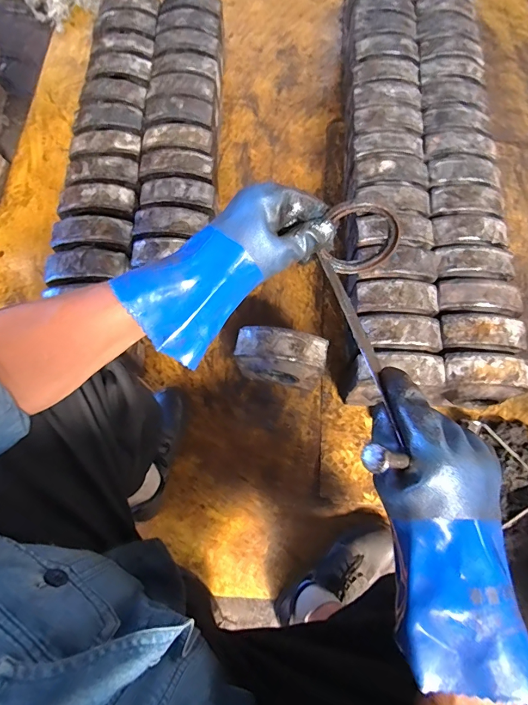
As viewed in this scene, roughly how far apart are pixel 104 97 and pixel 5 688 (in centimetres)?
113.5

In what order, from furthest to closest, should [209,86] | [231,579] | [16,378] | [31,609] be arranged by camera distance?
[209,86] > [231,579] > [16,378] > [31,609]

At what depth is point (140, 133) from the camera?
3.047 feet

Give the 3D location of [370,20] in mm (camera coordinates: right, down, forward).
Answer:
(286, -886, 1010)

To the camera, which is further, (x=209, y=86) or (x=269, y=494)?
(x=209, y=86)

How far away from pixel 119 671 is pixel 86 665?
20 mm

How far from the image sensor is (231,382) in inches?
36.24

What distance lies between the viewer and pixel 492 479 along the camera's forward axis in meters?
0.293

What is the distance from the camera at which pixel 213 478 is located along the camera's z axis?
846mm

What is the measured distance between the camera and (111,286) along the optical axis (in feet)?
1.165

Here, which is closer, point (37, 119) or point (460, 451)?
point (460, 451)

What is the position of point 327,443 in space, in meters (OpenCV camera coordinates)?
(0.146, 0.209, 0.869)

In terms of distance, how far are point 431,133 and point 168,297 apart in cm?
88.7

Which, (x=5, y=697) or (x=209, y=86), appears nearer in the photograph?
(x=5, y=697)

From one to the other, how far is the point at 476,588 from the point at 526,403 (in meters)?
0.796

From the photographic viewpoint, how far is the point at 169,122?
0.922 meters

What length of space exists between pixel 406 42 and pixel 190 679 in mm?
1347

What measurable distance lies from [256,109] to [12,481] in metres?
1.214

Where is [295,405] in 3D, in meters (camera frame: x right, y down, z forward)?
(0.075, 0.126, 0.901)

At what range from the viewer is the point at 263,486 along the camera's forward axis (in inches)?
33.18

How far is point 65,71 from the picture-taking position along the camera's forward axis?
1268mm

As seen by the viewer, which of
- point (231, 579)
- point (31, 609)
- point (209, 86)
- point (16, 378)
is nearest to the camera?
point (31, 609)

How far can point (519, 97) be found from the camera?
119.5 centimetres
